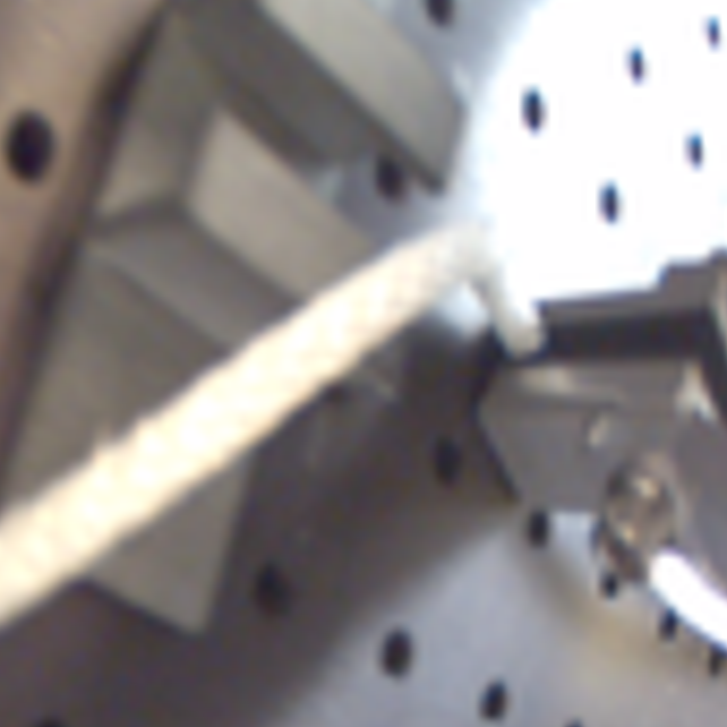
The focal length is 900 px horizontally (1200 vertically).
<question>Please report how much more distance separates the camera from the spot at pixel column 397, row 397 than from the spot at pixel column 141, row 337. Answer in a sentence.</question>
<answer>My estimate is 0.029 m.</answer>
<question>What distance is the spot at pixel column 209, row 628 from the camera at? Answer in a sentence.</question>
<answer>It's roughly 0.117 m from the lens.</answer>
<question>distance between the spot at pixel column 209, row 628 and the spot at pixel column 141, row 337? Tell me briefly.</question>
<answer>Best guess: 0.031 m.</answer>
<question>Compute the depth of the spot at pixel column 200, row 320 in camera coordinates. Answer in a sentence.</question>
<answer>I'd estimate 0.109 m.</answer>
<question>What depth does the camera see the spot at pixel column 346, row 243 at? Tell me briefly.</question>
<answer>0.095 m or so.</answer>
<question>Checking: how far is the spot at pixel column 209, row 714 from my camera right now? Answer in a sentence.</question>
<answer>It's roughly 0.116 m from the lens.</answer>
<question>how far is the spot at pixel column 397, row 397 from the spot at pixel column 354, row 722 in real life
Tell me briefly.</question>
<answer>0.038 m or so.</answer>
